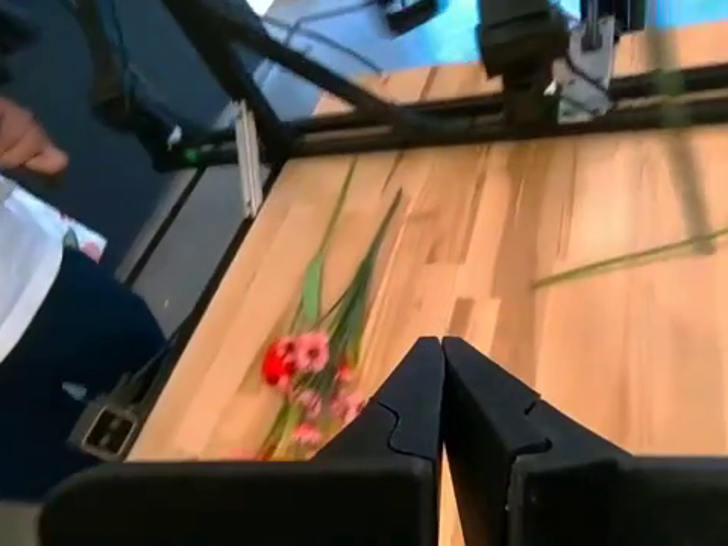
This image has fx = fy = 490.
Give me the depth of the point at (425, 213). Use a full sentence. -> The point at (425, 213) appears at a camera distance of 572 mm.
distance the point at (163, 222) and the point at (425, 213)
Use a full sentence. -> The segment joining the point at (163, 222) and the point at (425, 213) has a length of 2210 mm.
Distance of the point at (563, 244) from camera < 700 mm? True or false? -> true
